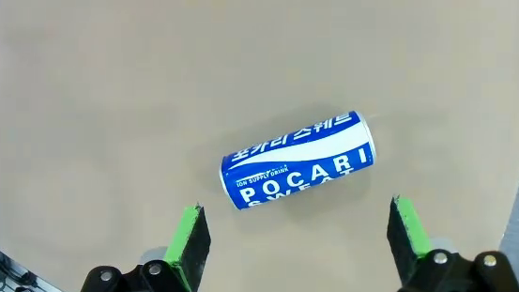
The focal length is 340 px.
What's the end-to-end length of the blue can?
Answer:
4.9 in.
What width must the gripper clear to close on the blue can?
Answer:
1.8 in.
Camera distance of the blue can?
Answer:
10.3 in.
